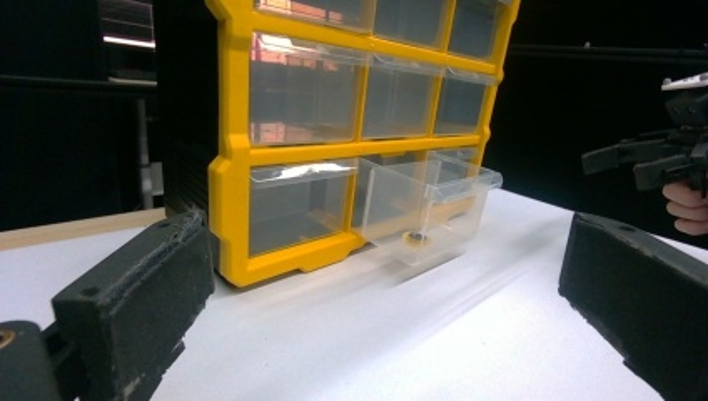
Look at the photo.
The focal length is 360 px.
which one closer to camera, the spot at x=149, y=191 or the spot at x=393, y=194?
the spot at x=393, y=194
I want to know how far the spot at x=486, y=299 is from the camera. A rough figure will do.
13 inches
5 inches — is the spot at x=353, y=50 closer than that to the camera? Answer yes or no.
no
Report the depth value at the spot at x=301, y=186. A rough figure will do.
13 inches
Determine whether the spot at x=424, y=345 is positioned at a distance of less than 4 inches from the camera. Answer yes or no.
no
